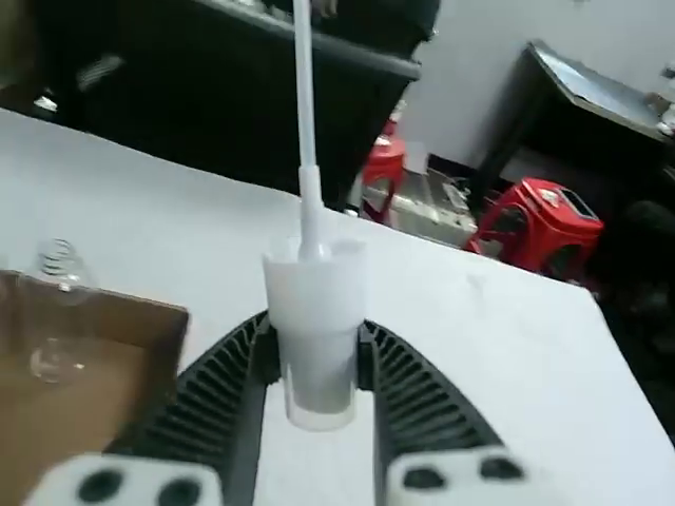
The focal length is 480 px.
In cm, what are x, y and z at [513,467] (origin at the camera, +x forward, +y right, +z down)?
(7.6, 2.9, 3.5)

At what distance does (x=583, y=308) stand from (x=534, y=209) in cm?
98.8

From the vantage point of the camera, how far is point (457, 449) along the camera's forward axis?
3.24 inches

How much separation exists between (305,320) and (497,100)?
7.018 ft

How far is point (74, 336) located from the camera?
34.6 cm

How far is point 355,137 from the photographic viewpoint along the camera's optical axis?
2.264 ft

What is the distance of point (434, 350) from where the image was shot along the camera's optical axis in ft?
1.465

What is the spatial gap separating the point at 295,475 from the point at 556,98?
1.815 m

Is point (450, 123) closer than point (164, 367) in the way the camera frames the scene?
No

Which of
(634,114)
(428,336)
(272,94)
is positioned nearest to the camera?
(428,336)

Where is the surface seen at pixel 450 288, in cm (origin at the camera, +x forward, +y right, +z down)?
(51.5, 12.8, 4.5)

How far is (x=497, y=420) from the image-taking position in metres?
0.415

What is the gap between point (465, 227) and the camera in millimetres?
1761

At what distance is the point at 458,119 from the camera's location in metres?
2.103

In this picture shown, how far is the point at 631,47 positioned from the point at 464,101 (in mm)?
660

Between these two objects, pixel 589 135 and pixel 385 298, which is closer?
pixel 385 298

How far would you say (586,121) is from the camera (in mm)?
1809

